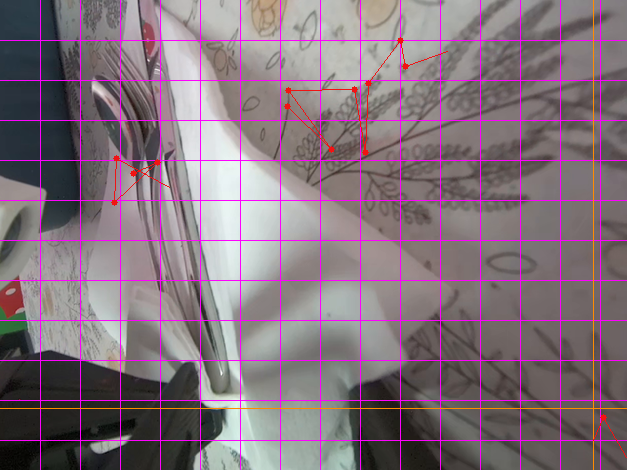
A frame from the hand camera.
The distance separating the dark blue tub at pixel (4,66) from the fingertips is 263 millimeters.
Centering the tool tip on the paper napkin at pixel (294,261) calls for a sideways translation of 7 millimeters to the right.
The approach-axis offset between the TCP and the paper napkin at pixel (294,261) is 21 millimeters.
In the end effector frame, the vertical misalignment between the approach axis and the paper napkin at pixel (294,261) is 23 millimeters up.
